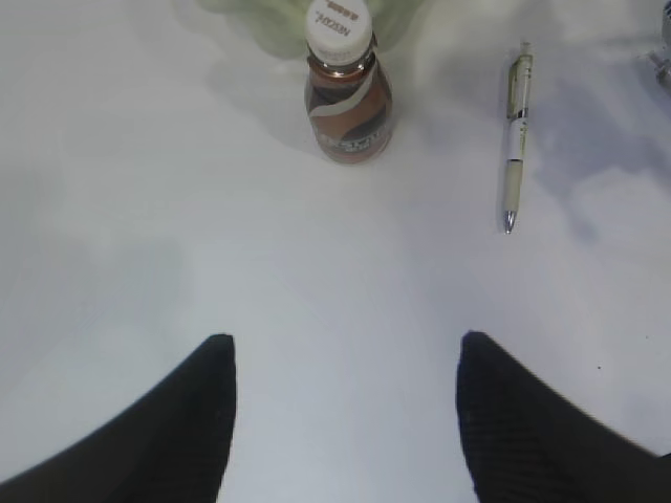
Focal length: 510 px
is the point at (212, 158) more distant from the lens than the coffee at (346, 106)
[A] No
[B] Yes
B

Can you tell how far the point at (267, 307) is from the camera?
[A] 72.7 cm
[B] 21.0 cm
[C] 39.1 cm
C

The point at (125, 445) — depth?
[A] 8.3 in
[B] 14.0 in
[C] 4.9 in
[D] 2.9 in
D

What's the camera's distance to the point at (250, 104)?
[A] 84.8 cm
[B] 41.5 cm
B

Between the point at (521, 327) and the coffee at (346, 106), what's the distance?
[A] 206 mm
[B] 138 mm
A

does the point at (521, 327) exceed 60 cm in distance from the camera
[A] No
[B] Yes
A

